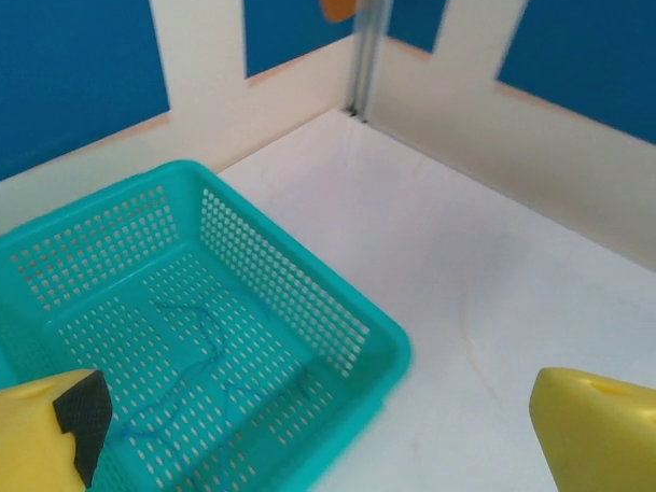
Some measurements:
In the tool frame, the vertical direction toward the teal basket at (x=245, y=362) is down.
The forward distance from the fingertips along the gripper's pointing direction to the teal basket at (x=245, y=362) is 264 mm.
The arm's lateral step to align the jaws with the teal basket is 72 mm left.
